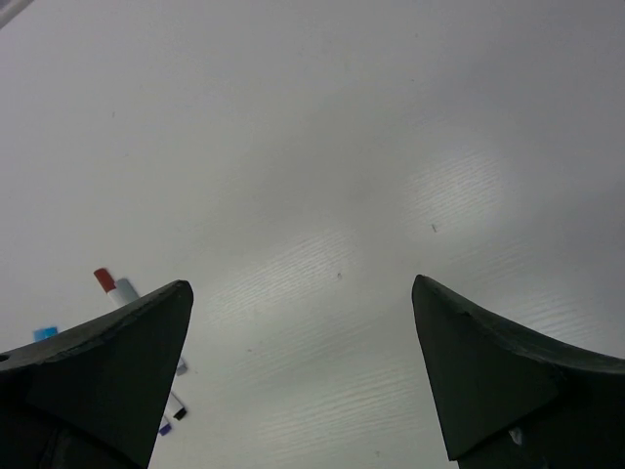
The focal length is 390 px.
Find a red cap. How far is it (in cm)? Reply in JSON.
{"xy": [103, 276], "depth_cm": 41.8}
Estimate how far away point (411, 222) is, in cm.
32.7
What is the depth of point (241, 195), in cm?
37.2
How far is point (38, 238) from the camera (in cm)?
44.6
